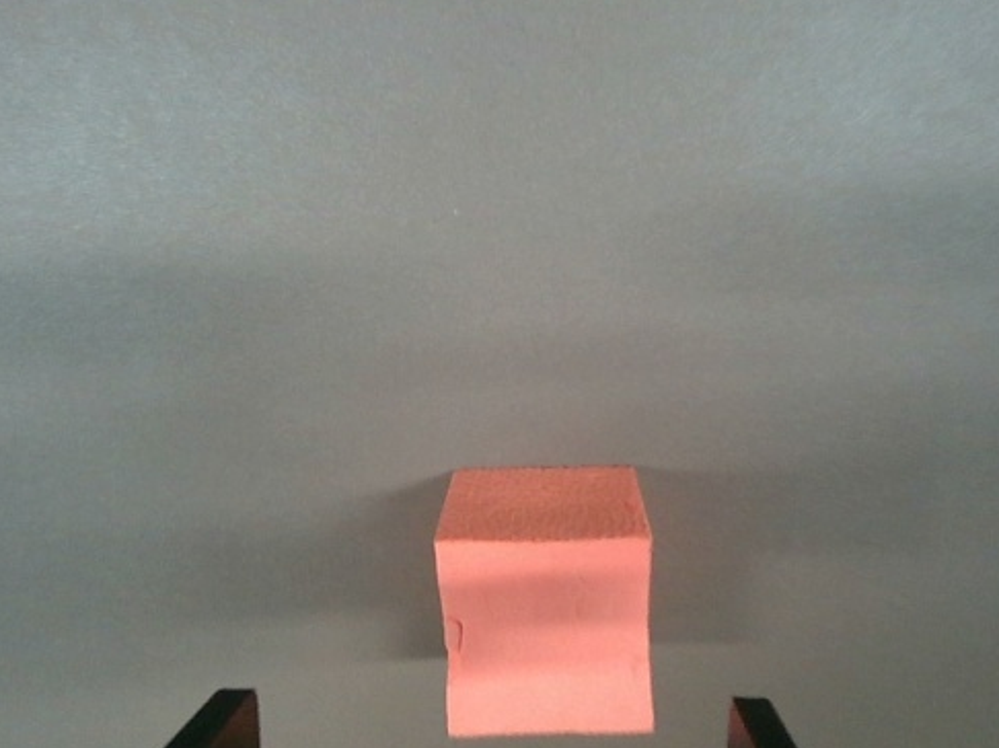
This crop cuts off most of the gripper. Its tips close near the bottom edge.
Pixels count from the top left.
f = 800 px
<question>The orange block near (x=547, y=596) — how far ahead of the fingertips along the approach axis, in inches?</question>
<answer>2.1</answer>
